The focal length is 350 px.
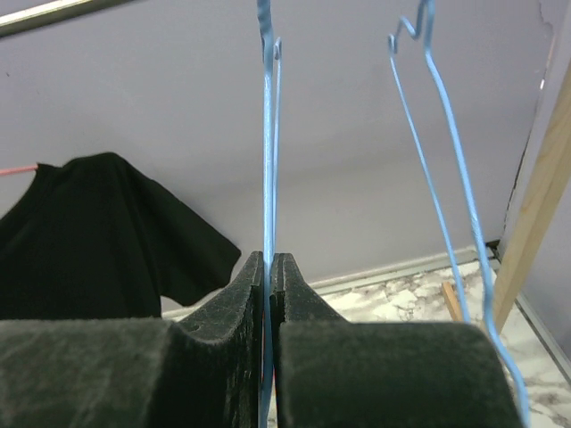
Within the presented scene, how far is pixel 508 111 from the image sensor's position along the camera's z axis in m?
0.487

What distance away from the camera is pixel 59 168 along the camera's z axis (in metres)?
0.347

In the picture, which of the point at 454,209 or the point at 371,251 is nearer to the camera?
the point at 454,209

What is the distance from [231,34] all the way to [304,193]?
25.2 cm

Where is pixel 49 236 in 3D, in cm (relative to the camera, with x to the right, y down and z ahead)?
(-23.3, 2.1, 34.0)

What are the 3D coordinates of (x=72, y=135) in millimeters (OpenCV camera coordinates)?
(-277, -103, 450)

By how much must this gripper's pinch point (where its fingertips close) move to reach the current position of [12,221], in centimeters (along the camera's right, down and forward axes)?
(-24.0, -1.3, 16.3)

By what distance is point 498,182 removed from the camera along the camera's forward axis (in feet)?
1.896

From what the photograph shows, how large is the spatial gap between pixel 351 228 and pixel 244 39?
35.4 centimetres

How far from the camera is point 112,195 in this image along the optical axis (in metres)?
0.403

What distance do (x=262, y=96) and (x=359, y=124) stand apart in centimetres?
13.8

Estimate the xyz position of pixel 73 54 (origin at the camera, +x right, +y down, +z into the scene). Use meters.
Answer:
(-0.238, -0.179, 0.386)

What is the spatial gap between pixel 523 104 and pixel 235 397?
0.572m

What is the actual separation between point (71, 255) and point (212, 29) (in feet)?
0.933

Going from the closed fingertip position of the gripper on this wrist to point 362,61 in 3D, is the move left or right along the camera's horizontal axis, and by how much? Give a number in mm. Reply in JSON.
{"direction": "right", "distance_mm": 98}

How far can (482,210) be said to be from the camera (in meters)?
0.621

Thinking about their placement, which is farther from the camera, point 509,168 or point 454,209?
point 454,209

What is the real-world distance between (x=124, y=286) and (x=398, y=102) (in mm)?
419

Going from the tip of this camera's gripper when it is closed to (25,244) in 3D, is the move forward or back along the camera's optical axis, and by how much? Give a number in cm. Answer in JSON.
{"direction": "forward", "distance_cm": 17.2}

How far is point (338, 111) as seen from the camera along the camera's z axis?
0.464 m

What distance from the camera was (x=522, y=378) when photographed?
1.602 feet

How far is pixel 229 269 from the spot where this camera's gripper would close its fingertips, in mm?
463

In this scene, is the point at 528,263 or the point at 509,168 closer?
the point at 528,263

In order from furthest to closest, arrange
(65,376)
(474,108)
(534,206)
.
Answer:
1. (474,108)
2. (534,206)
3. (65,376)

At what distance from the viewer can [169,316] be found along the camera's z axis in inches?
28.35

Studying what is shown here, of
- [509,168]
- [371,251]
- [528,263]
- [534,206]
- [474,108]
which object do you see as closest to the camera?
[534,206]

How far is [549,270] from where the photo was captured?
0.544 metres
